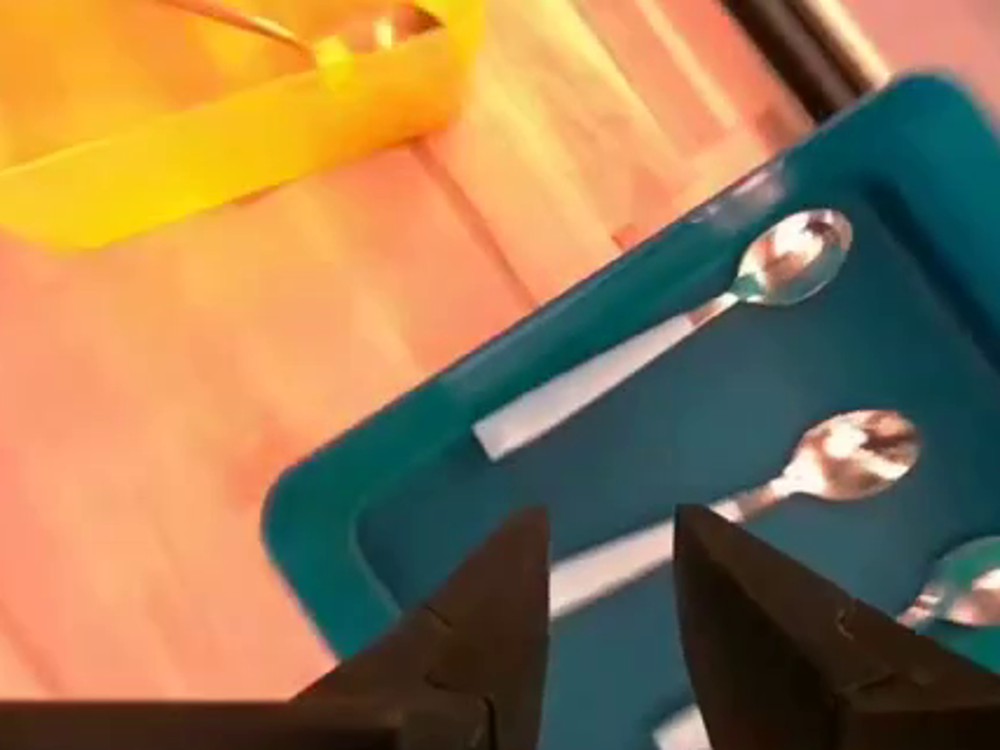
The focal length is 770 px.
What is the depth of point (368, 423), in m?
0.21
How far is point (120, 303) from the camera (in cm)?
27.5
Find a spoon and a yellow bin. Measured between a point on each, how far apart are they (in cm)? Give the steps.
Spoon: at (797, 254), depth ~ 27.7 cm
Yellow bin: at (73, 118), depth ~ 28.5 cm
Gap in the image plane ~ 27.5 cm
Depth gap = 28.5 - 27.7 = 0.8 cm
Straight-line distance = sqrt(gap in the image plane**2 + depth gap**2) = sqrt(27.5**2 + 0.8**2) = 27.5 cm
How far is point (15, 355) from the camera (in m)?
0.27
